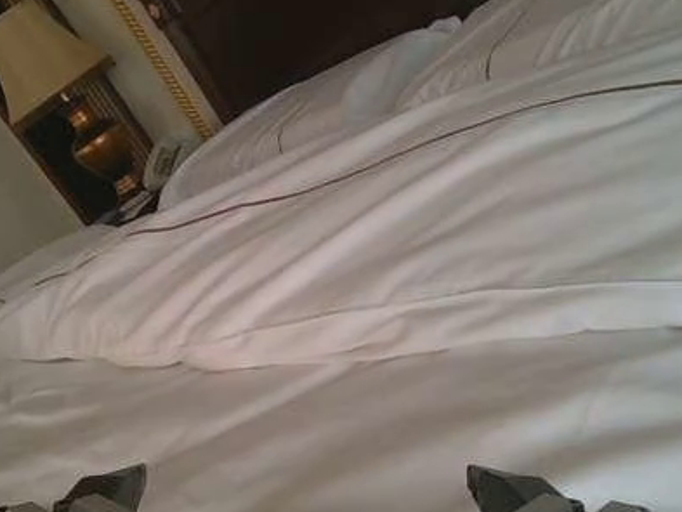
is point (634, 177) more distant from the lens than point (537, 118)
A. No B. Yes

A

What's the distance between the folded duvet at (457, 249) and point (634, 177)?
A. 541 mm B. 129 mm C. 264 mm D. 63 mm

B

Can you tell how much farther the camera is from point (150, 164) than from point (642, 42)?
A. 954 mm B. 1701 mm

B

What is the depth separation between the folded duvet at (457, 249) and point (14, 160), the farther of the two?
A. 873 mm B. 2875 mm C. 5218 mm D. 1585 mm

B

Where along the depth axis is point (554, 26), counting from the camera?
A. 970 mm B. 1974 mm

A

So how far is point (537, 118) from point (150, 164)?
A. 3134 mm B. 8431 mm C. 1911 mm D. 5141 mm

C

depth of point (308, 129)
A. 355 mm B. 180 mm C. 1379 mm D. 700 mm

C

